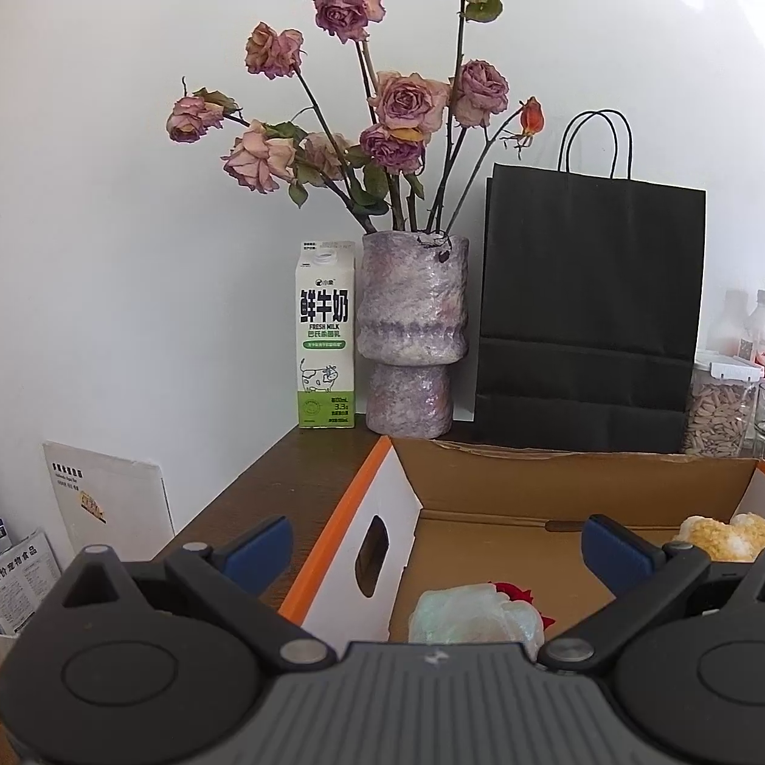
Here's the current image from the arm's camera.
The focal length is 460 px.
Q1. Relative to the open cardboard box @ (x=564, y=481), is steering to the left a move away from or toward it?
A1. Away from

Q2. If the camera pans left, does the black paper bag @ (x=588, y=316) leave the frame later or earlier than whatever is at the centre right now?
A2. Earlier

